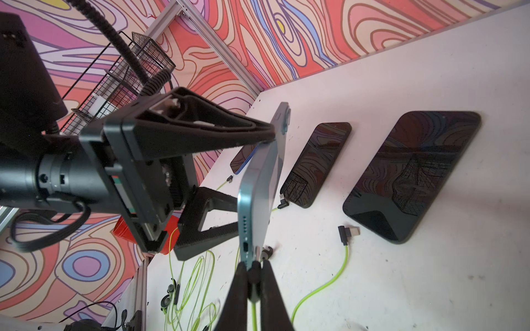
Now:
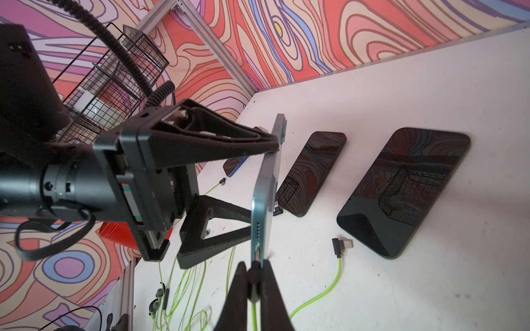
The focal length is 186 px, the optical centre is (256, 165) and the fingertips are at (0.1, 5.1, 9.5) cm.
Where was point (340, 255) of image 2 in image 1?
[346, 243]
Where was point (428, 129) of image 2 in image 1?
[435, 111]
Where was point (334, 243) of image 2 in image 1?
[340, 231]
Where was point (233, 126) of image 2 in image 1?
[227, 115]
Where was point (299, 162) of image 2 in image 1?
[306, 158]
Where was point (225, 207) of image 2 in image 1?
[224, 199]
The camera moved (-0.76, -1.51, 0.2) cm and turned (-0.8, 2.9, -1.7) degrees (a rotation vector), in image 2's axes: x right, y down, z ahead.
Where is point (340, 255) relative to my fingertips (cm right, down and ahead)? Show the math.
Match in image 1: (346, 243)
Lens distortion: small
Corrected for the turn = (346, 243) rotated by (0.8, -2.9, 1.7) degrees = (332, 241)
Shift in y = 241 - 255 = -14 px
Pixels from centre = 241 - 165 = 76 px
Depth = (focal length × move down - pixels from centre × move ahead) / shift = (186 × (-1.51) - 76 × 0.2) / (-14) = (-280.86 - 15.2) / (-14) = -296.06 / (-14) = 21.1 cm
Right of the camera ≈ 9.6 cm
Down from the camera ≈ 9.6 cm
Offset = (right, down, depth) - fingertips = (9.6, 9.6, 21.1) - (0.1, 5.1, 9.5) = (9.5, 4.5, 11.6) cm
Between the fingers? no
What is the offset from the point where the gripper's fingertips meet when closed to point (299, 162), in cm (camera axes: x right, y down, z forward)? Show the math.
Match in image 1: (306, 158)
Lens distortion: small
Corrected for the turn = (306, 158) rotated by (0.8, -2.9, 1.7) degrees = (296, 157)
Shift in y = 157 - 162 = -5 px, too small to triangulate
Depth by eye ≈ 34.3 cm
Right of the camera = (x - centre x) × depth / focal length = (299 - 256) × 34.3 / 186 = 7.9 cm
Down from the camera = (y - centre y) × depth / focal length = (162 - 165) × 34.3 / 186 = -0.6 cm
Offset = (right, down, depth) - fingertips = (7.9, -0.6, 34.3) - (0.1, 5.1, 9.5) = (7.8, -5.7, 24.8) cm
Between the fingers? no
